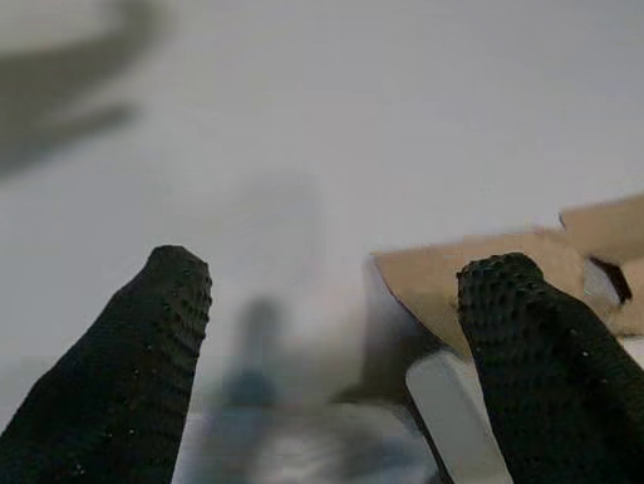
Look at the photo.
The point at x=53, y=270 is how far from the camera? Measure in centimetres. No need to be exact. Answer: roughly 14 centimetres
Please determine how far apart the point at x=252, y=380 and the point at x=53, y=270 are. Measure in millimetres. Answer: roughly 66 millimetres
